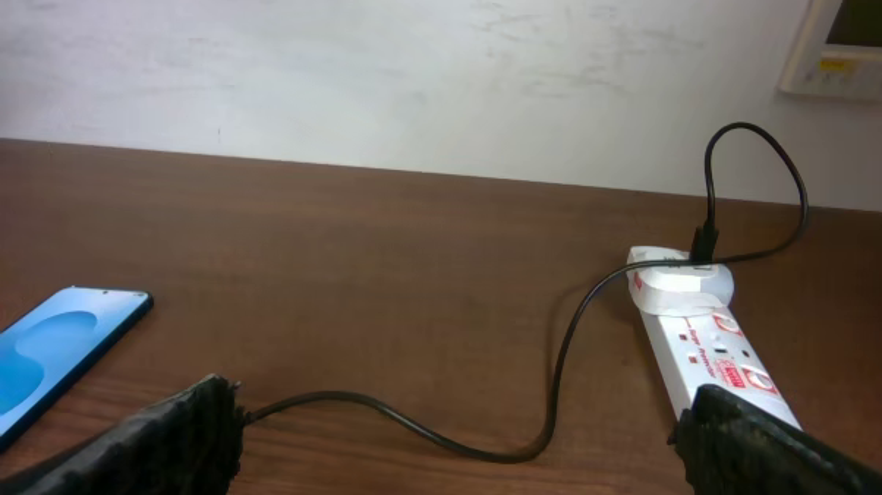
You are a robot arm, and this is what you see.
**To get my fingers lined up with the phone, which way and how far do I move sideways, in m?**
left 0.275

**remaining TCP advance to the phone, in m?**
0.186

